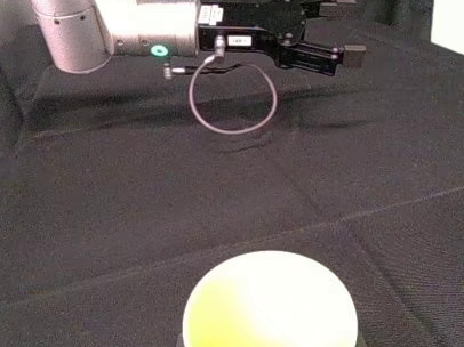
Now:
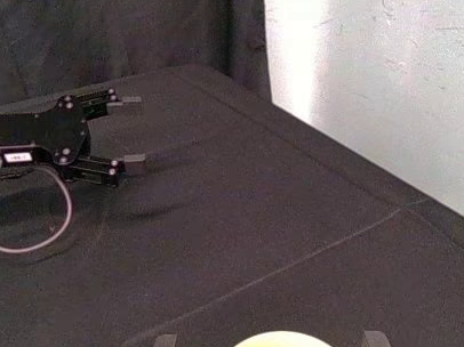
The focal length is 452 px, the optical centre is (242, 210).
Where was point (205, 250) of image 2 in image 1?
[406, 156]
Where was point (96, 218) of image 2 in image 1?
[288, 125]
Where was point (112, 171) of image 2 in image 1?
[334, 57]
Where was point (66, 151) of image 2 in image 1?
[289, 35]
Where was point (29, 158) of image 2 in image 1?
[249, 42]
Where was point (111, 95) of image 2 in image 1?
out of view
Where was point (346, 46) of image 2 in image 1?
out of view
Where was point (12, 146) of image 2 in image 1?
[237, 27]
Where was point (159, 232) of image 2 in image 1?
[353, 139]
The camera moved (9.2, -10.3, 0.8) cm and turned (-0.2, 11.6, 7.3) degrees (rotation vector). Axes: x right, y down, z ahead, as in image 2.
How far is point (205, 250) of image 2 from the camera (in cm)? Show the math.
In image 1: (406, 156)
Lens distortion: small
Corrected for the turn = (406, 156) rotated by (0.2, -11.6, -7.3) degrees = (301, 143)
Disparity in y = 143 - 250 = -107 px
Pixels from centre = 143 - 210 = -67 px
Depth = (focal length * move down - pixels from centre * move ahead) / disparity = (452 * (-10.3) - (-67) * 0.8) / (-107) = (-4655.6 - (-53.6)) / (-107) = -4602 / (-107) = 43.0 cm
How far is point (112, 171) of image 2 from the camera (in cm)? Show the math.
In image 1: (334, 57)
Lens distortion: small
Corrected for the turn = (334, 57) rotated by (0.2, -11.6, -7.3) degrees = (222, 53)
Disparity in y = 53 - 171 = -118 px
Pixels from centre = 53 - 210 = -157 px
Depth = (focal length * move down - pixels from centre * move ahead) / disparity = (452 * (-10.3) - (-157) * 0.8) / (-118) = (-4655.6 - (-125.6)) / (-118) = -4530 / (-118) = 38.4 cm
